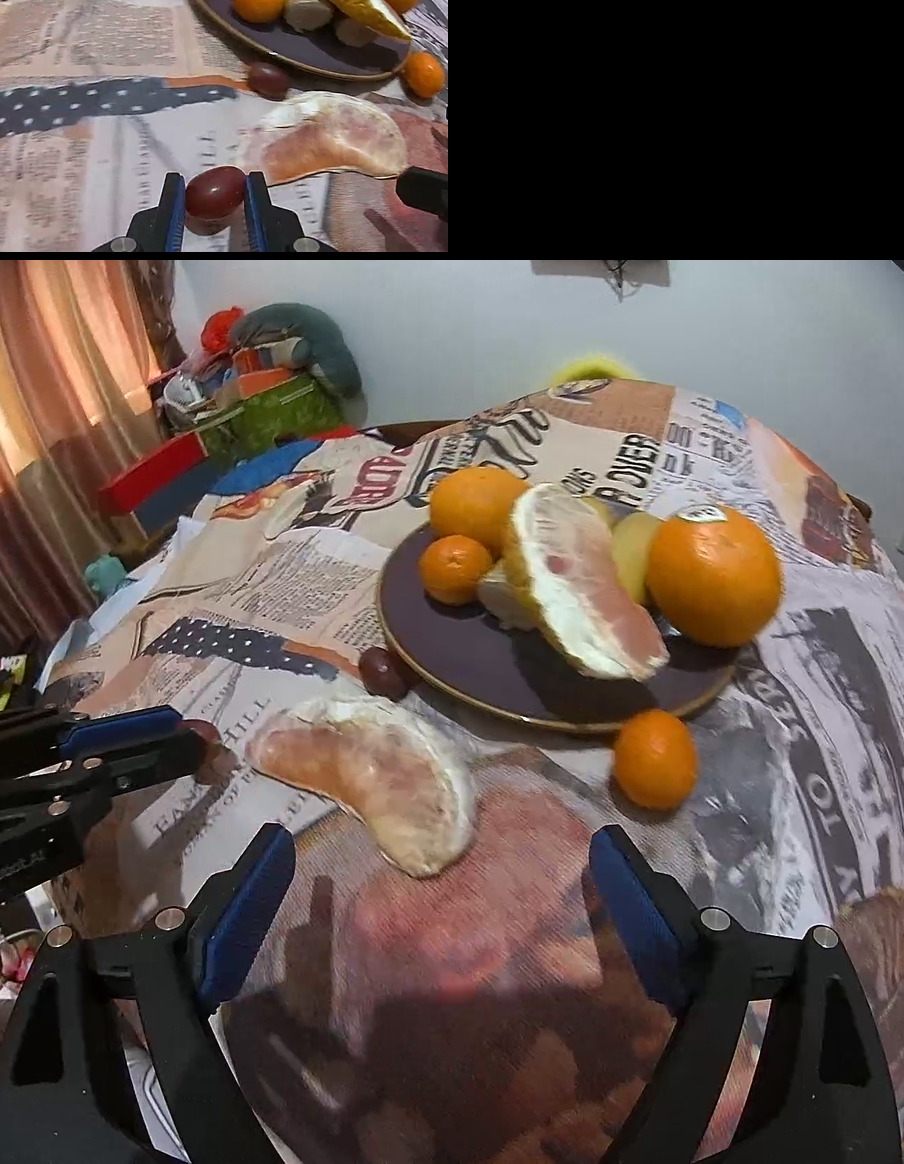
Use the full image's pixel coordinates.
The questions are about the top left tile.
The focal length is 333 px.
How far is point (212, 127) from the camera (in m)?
0.17
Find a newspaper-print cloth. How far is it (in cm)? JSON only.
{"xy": [43, 53], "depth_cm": 17.8}
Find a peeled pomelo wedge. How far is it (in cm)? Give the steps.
Pixel: (330, 142)
Endpoints: (321, 92), (326, 172)
Apparent size = sqrt((326 - 321)^2 + (172 - 92)^2) = 80 px
Actual size: about 4.3 cm
Distance from the camera = focal length * actual size / apparent size = 333 * 4.3 / 80 = 17.9 cm
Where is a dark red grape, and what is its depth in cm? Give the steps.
Pixel: (215, 198)
Endpoints: (215, 167), (215, 220)
Apparent size = 220 - 167 = 53 px
Actual size: about 2.0 cm
Distance from the camera = focal length * actual size / apparent size = 333 * 2.0 / 53 = 12.6 cm
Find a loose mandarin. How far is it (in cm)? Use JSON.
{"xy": [423, 74], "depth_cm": 20.2}
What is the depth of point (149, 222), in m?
0.09
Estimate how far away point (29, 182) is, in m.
0.13
